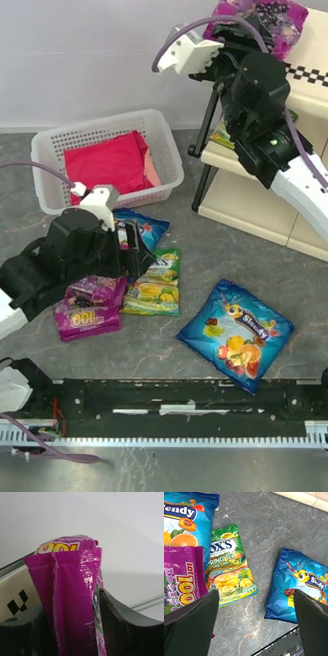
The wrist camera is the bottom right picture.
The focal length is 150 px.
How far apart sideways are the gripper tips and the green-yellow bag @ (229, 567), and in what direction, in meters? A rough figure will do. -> 0.06 m to the left.
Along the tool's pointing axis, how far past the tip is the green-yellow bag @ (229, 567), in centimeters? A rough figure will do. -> 13 cm.
